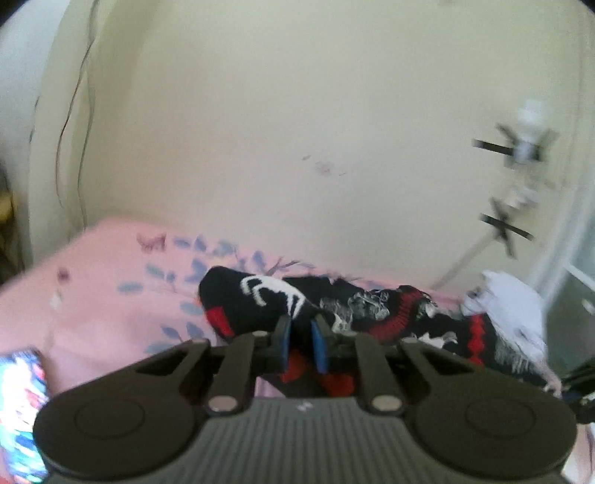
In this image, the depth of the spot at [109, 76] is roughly 389 mm.
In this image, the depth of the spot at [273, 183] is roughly 527 mm.
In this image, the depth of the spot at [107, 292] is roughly 313 mm.
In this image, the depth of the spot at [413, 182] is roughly 556 mm.
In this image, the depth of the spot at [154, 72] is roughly 408 mm.
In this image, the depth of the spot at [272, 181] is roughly 525 mm.
